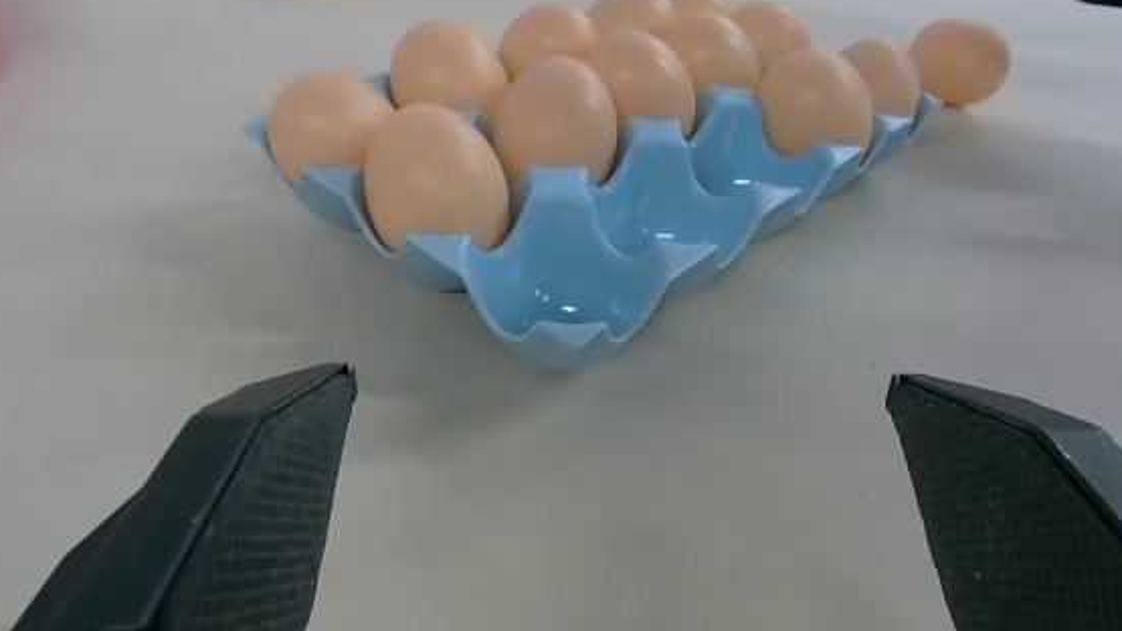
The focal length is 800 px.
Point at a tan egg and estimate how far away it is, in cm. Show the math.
Location: (556, 118)
Opposite edges: (495, 122), (615, 119)
Span in pixels = √((615 − 495)² + (122 − 119)²) = 120 px
Physical span ≈ 3.4 cm
Depth = focal length × physical span / span in pixels = 800 × 3.4 / 120 = 22.7 cm
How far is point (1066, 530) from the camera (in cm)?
6.8
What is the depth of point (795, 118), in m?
0.264
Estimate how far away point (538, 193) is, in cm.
20.5
